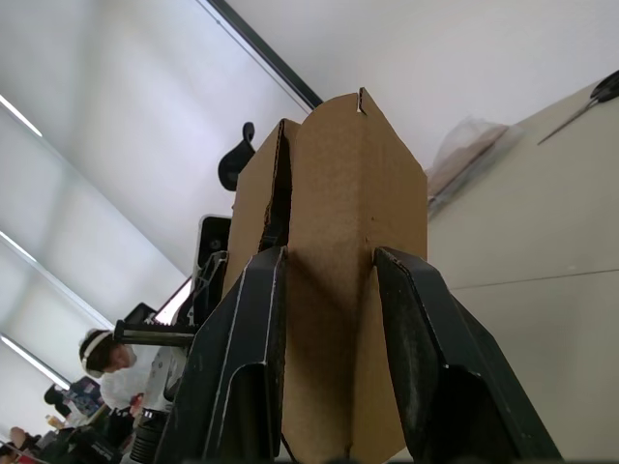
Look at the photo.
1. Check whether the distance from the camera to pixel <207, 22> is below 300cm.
yes
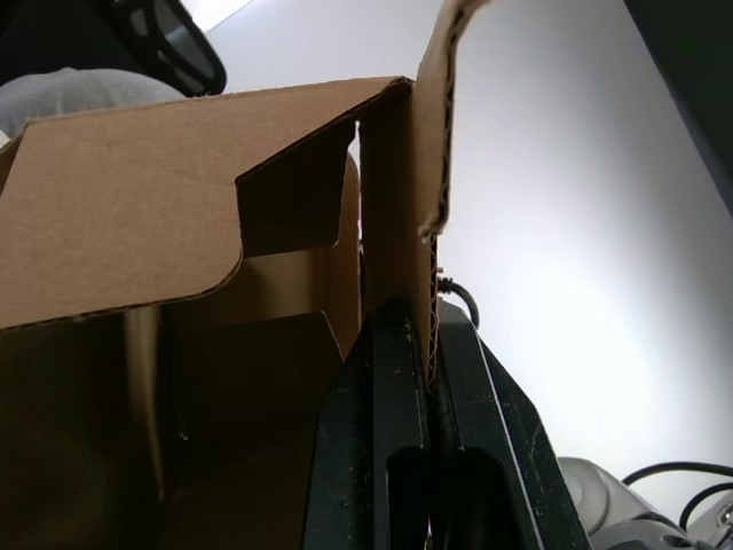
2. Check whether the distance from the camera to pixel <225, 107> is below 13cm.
yes
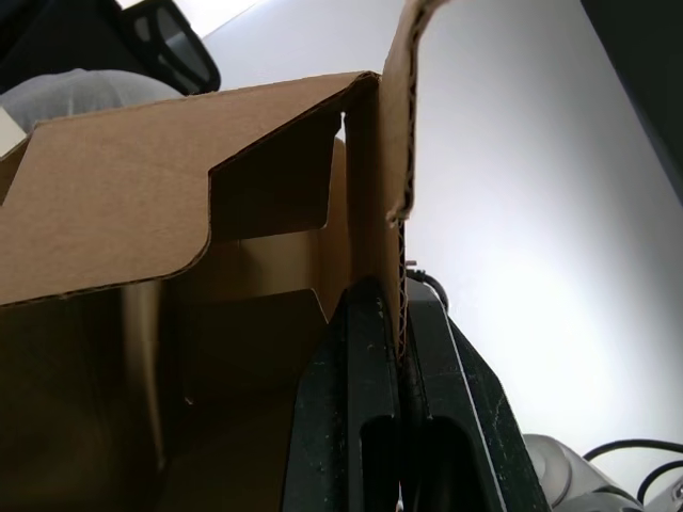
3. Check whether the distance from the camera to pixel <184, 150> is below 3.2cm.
no
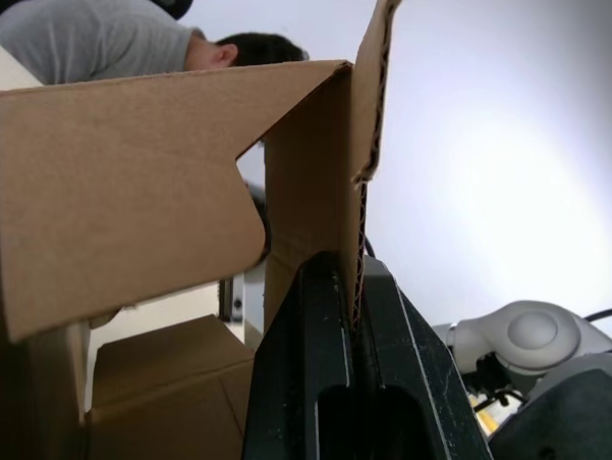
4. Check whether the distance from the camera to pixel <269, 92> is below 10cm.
yes
